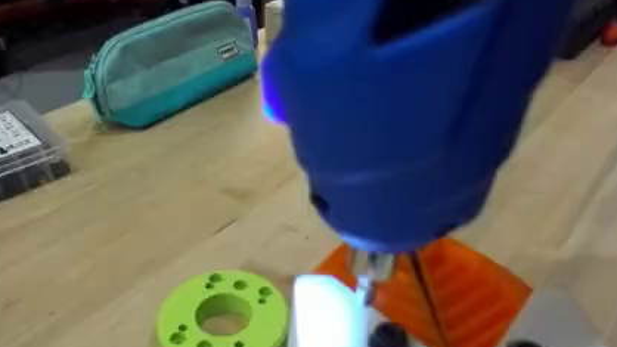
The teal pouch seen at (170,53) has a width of 10.6 centimeters.
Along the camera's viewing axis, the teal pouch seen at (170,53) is 62.5 centimeters out.
